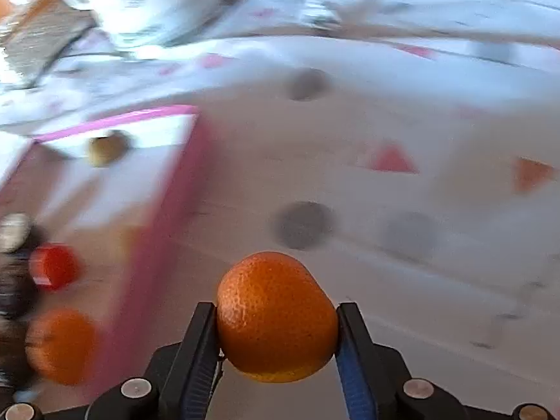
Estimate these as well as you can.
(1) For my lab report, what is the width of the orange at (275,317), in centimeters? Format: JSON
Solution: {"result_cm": 3.2}
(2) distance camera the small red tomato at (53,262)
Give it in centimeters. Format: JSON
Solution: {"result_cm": 20.8}
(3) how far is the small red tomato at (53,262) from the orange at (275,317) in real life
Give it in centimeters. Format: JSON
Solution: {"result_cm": 17.0}
